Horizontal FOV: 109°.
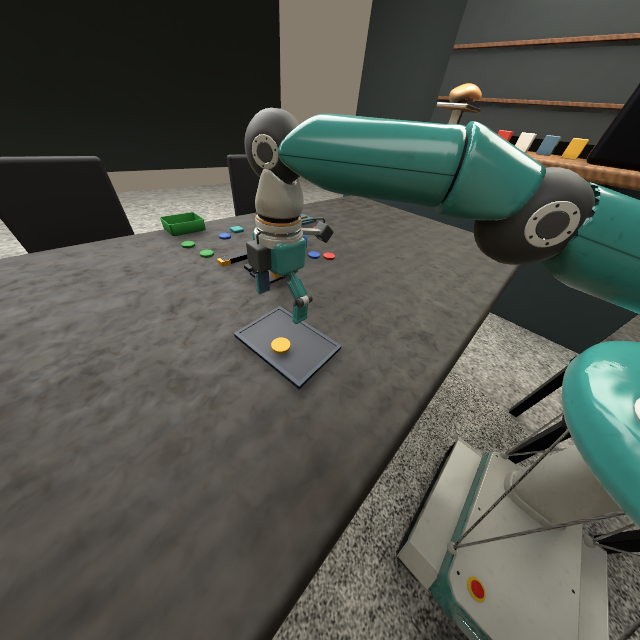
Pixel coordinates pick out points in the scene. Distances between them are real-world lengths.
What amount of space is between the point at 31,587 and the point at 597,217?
0.655 metres

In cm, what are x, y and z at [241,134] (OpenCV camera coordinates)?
(-193.5, -457.2, 561.2)

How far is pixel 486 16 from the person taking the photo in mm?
2283

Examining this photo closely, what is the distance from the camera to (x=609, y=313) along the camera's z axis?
152.8cm

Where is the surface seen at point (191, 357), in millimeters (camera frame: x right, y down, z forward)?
(-262, 77, 465)

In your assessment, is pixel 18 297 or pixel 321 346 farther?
pixel 18 297

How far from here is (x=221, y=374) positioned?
17.39 inches

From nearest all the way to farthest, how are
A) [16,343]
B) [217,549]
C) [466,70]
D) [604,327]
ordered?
1. [217,549]
2. [16,343]
3. [604,327]
4. [466,70]

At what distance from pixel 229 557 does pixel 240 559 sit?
1.3 centimetres

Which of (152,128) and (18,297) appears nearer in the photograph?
(18,297)

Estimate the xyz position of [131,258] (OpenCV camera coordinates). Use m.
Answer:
(-0.598, -0.195, 0.722)

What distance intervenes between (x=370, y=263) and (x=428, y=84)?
148.34 inches

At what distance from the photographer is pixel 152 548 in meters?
0.264

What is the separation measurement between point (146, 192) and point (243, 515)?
4880 mm

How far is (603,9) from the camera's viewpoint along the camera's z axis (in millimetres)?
1863

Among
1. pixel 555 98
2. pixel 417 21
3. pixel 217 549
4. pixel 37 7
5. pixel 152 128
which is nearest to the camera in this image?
pixel 217 549

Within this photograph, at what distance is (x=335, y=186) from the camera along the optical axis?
0.252 meters

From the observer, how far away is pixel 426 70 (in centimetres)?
292.7

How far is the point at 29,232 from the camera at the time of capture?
1053mm

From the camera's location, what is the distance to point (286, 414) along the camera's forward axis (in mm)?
395

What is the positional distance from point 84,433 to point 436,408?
141.7 cm

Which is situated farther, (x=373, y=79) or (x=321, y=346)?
(x=373, y=79)

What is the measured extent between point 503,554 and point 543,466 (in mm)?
293
